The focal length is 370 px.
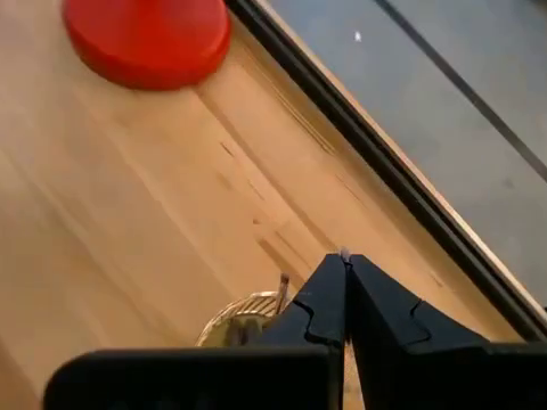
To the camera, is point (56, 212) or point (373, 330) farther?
point (56, 212)

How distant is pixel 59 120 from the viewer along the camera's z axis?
0.327 metres

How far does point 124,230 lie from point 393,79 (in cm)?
152.6

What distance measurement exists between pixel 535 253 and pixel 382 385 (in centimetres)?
161.9

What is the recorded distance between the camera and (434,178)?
1396 mm

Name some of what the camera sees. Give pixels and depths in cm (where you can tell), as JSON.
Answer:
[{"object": "dark frame rail", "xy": [400, 171], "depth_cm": 34.9}, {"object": "brush", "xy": [283, 293]}]

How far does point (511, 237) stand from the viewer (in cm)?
134.4

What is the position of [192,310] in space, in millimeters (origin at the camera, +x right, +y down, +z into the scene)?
(-61, 80, 289)

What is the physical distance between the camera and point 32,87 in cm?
33.4

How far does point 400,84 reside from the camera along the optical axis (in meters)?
1.559

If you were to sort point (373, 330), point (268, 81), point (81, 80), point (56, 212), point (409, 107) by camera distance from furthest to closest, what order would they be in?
1. point (409, 107)
2. point (268, 81)
3. point (81, 80)
4. point (56, 212)
5. point (373, 330)

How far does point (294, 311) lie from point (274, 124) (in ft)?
1.012

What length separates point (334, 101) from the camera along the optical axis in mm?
363

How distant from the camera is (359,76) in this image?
5.045 feet

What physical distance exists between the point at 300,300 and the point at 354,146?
31.2 centimetres

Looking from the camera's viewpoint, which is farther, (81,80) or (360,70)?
(360,70)

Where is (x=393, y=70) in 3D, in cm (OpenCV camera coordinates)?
(53.3, -59.8, 158.5)

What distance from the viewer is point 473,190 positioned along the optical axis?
140.3cm
